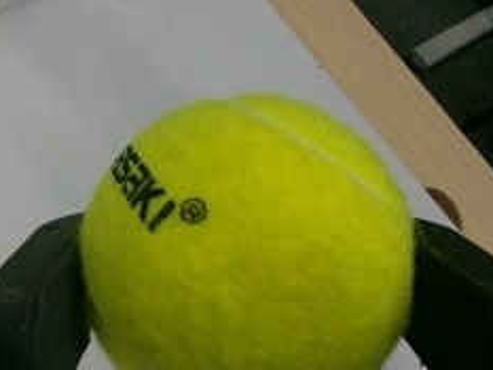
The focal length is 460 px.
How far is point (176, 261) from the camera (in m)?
0.07
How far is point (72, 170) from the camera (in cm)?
27.7
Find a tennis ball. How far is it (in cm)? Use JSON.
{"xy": [248, 242], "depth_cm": 6.9}
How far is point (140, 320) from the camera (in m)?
0.07
